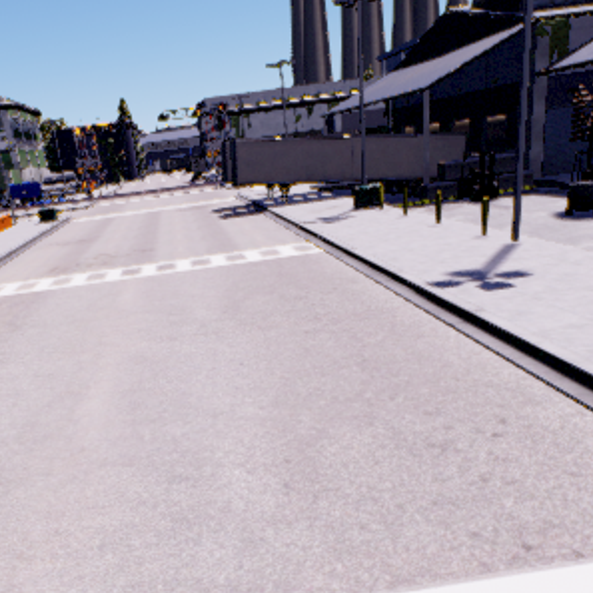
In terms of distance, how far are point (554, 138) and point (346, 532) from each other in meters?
36.6

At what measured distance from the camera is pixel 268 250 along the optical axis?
90.1 ft

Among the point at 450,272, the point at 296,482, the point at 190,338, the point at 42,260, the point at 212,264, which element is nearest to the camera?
the point at 296,482

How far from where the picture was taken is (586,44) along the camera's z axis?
3763 centimetres

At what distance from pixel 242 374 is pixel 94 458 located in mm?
3881

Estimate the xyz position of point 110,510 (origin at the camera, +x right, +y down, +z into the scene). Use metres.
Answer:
(-2.35, 2.69, 7.54)

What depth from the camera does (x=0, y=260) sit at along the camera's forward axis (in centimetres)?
3343

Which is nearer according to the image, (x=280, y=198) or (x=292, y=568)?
(x=292, y=568)

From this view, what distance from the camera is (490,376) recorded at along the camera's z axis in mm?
11100

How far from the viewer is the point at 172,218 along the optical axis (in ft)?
155

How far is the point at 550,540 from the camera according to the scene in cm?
641

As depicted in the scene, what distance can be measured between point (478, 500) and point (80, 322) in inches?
539

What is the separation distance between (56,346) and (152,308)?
12.3 feet

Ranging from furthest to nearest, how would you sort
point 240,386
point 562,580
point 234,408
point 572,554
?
point 240,386 > point 234,408 > point 572,554 > point 562,580

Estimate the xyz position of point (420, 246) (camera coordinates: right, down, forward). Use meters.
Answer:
(4.04, -1.45, 22.81)

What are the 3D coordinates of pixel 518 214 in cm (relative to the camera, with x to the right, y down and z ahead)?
(672, -227, 2154)

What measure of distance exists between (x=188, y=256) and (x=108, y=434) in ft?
61.8

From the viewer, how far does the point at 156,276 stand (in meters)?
24.2

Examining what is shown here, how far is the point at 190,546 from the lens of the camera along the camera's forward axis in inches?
262

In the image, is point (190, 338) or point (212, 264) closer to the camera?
point (190, 338)

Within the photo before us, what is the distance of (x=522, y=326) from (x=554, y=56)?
2956 centimetres

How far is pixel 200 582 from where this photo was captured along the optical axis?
237 inches

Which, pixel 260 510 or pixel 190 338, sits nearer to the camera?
pixel 260 510
